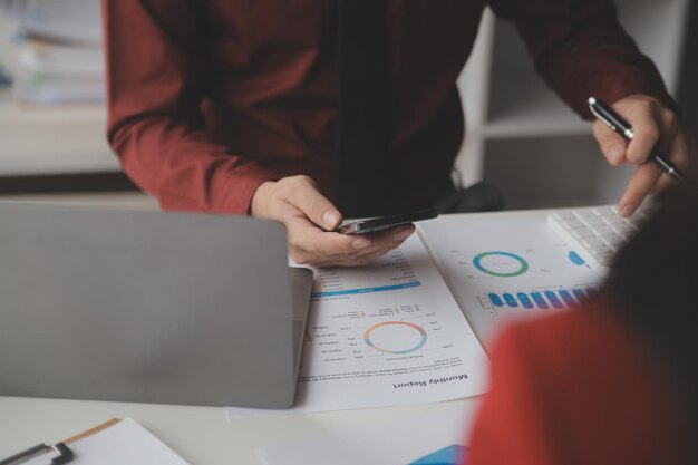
Measured point to point, the printed report paper near (x=385, y=339) and the black pen near (x=629, y=135) are 1.3ft apart.
For the printed report paper near (x=385, y=339) versus point (x=273, y=23), closer to the camera is the printed report paper near (x=385, y=339).
When the black pen near (x=629, y=135) and point (x=161, y=323) are compared by distance to the camera, the closer is point (x=161, y=323).
The estimated depth of point (x=158, y=116) from the camera is 4.3ft.
The Euclidean distance from point (x=158, y=116) to point (x=273, y=23) measures 0.6ft.
The estimated distance from point (x=258, y=26) to point (x=161, y=323) is 1.7ft.
In camera coordinates, point (x=258, y=26) has a depth of 4.3ft.
